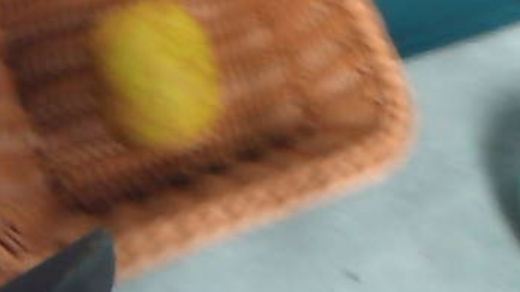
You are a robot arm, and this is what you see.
After flipping this image so top swaps with bottom, is the brown woven wicker basket at (352,42) on the right or left?

right

Would the brown woven wicker basket at (352,42) appear on the left or right if this photo were shown mirrored?

left

